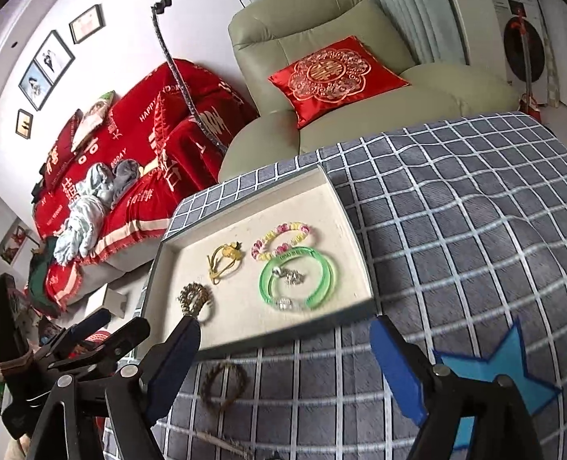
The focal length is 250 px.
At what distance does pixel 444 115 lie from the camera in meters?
0.505

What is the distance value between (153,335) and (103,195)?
1.355 meters

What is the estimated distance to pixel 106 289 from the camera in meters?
1.295

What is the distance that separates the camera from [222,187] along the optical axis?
48.6cm

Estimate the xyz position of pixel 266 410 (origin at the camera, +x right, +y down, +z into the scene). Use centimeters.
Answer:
(-1.5, 15.9, 18.0)

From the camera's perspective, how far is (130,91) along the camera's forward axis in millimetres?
1217

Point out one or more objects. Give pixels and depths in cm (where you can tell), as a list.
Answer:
- cloth (474,228): 20.3 cm
- brown bracelet (224,385)
- thin chain (225,443)

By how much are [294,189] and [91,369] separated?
31.6 cm

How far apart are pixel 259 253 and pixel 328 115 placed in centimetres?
60.3

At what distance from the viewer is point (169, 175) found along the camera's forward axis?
0.857m

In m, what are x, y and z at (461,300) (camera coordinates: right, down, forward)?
(0.153, 0.056, 0.169)

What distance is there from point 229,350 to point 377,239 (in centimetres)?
18.9

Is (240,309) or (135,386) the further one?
(240,309)

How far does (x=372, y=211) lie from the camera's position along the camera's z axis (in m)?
0.280

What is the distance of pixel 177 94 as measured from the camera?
957mm

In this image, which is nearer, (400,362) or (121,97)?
(400,362)

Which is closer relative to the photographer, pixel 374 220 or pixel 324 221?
pixel 374 220

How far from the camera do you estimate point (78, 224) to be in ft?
3.592
